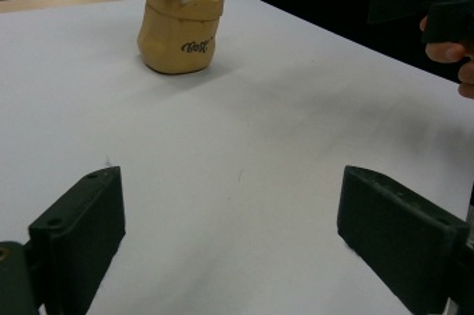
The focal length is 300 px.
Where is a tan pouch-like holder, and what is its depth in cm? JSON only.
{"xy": [180, 37], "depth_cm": 28.9}
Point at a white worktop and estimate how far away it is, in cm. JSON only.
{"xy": [240, 135], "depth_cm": 26.4}
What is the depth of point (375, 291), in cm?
17.9
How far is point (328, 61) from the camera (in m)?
0.434
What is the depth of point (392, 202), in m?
0.076
